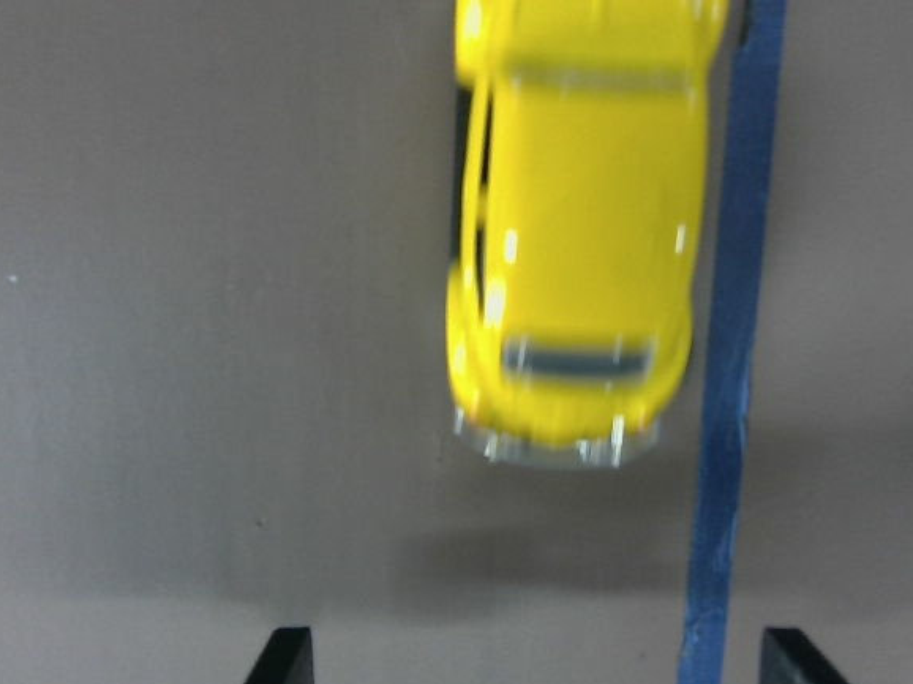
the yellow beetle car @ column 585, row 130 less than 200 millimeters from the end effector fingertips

yes

